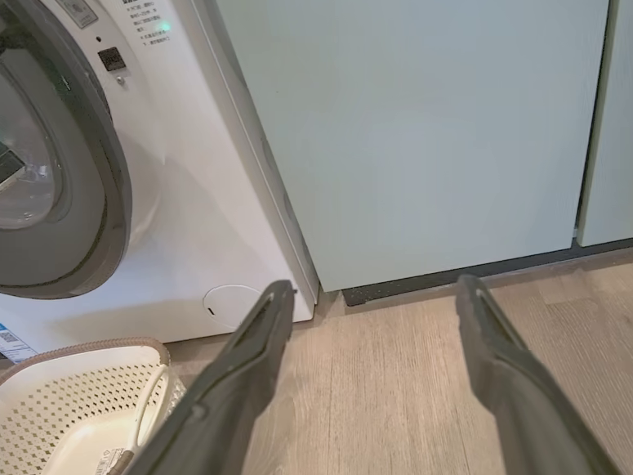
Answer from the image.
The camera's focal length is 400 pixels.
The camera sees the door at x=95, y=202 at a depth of 52.9 cm.
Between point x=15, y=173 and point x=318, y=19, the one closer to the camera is point x=318, y=19.
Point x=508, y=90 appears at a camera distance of 44.5 cm.
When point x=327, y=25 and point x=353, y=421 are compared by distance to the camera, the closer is point x=327, y=25.
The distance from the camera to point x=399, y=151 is 50.2 cm.
